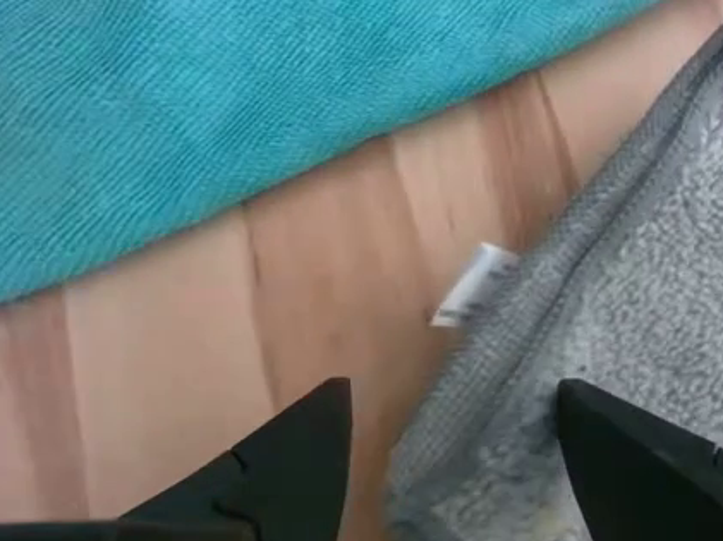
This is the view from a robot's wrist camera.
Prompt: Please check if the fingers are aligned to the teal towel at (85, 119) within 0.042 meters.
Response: No.

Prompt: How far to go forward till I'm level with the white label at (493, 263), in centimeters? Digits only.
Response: 3.4

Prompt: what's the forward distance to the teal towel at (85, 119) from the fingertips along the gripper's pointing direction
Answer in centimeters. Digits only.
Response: 4.6

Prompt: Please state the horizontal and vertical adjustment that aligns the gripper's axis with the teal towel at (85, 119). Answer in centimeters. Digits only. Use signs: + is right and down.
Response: -9.0, -5.1

